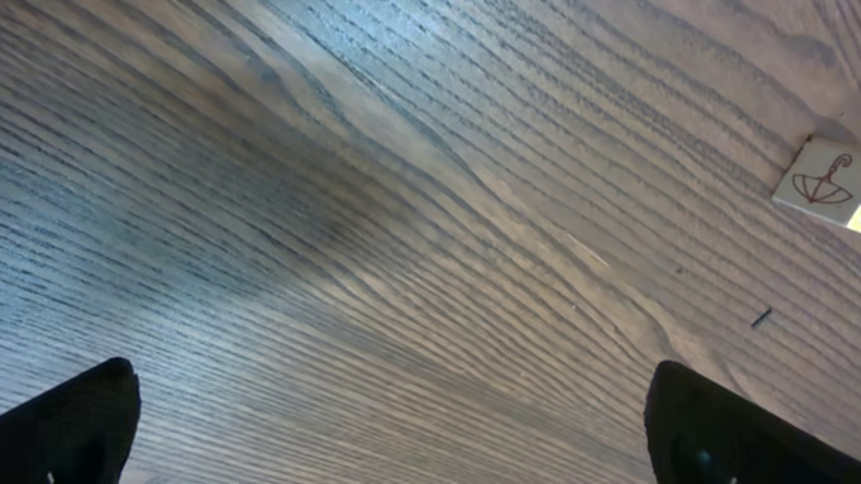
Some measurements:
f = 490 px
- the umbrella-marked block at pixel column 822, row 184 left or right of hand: right
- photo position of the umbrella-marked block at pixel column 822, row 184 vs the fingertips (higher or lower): higher
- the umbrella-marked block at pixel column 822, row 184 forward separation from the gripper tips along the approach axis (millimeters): 114
